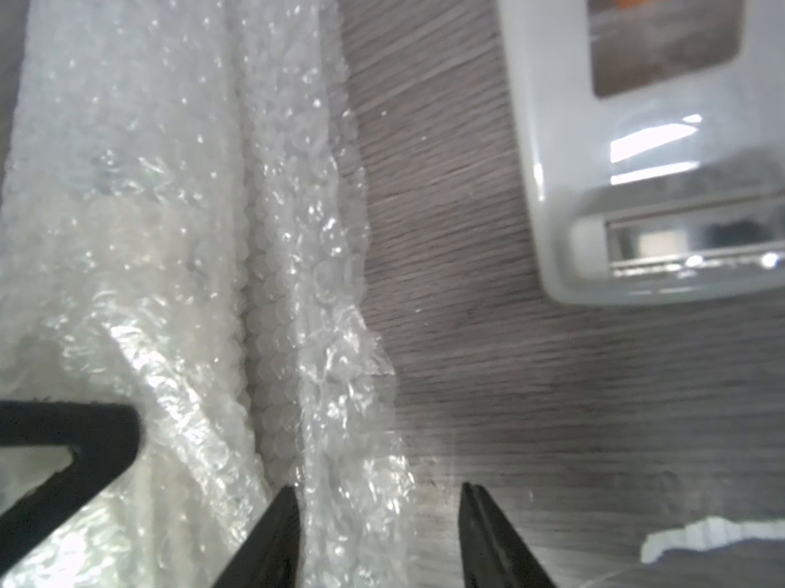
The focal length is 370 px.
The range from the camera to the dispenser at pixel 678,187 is seven centimetres.
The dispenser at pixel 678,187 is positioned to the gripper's right.
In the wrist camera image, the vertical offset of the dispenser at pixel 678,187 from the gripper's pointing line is seven centimetres up.
